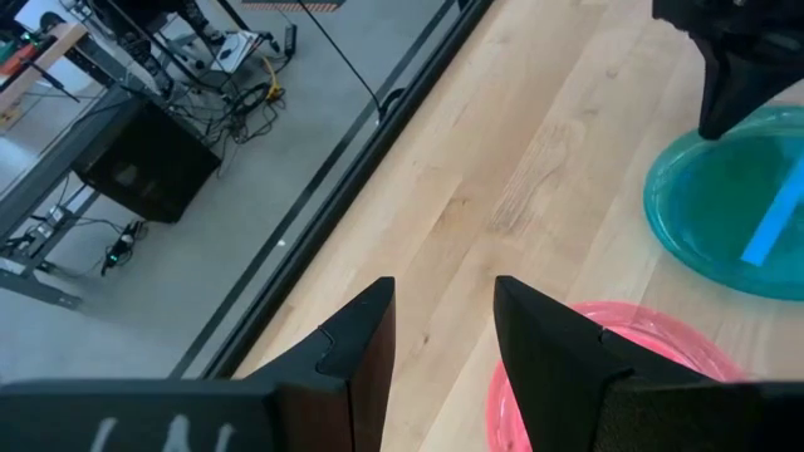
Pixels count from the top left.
If the pink plate at (643, 325) swapped spots with whatever lies at the centre of the frame, would the pink plate at (643, 325) head right or left?
left

One statement says the pink plate at (643, 325) is right of the image centre; another says it is left. Which should be accepted, the first or the second?
the first

In photo terms, if a rope tied to the teal plate at (724, 183) is pulled leftwards, does the teal plate at (724, 183) move toward the centre or away from the centre?
toward the centre

